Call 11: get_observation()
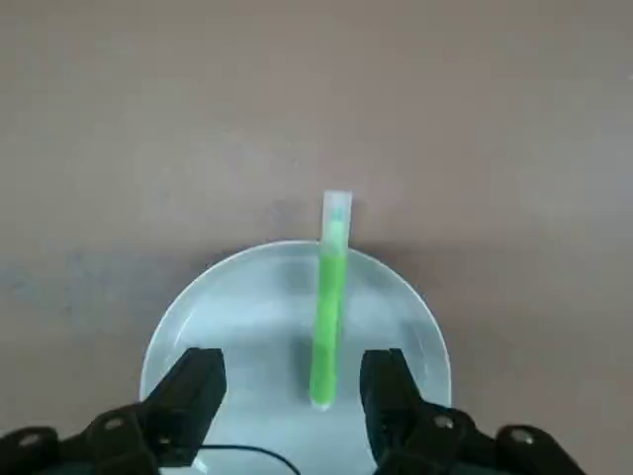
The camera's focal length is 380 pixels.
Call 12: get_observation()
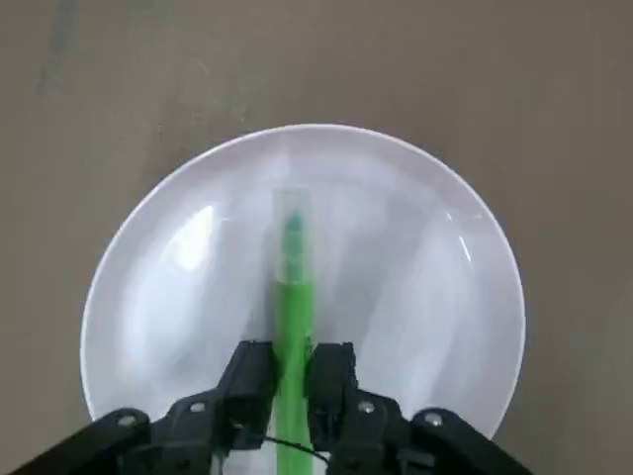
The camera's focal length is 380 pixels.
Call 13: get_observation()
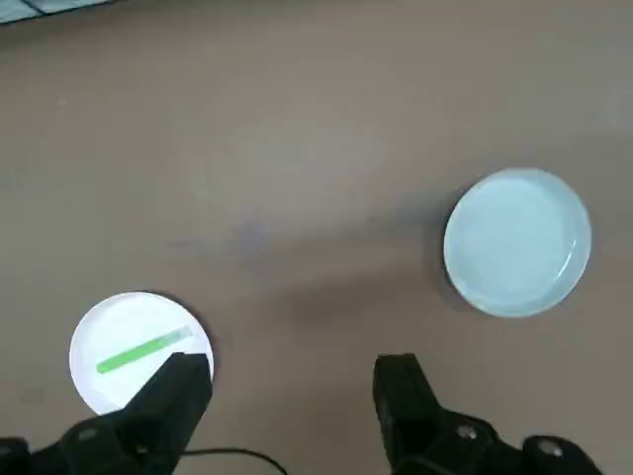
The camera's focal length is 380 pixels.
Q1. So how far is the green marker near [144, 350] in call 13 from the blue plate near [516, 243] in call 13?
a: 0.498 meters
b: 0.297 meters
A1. a: 0.498 meters

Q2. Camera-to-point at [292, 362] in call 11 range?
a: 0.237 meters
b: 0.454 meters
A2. a: 0.237 meters

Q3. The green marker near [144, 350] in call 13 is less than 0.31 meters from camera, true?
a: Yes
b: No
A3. b: No

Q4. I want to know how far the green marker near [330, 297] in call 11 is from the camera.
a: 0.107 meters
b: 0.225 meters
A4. b: 0.225 meters

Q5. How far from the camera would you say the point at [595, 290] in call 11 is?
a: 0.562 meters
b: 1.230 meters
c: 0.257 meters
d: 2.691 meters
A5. c: 0.257 meters

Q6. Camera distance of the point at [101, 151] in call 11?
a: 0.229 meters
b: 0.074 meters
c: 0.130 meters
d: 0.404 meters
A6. a: 0.229 meters

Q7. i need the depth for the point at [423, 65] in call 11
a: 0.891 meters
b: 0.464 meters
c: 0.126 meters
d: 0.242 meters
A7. d: 0.242 meters

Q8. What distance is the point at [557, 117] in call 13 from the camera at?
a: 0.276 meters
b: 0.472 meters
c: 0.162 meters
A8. b: 0.472 meters

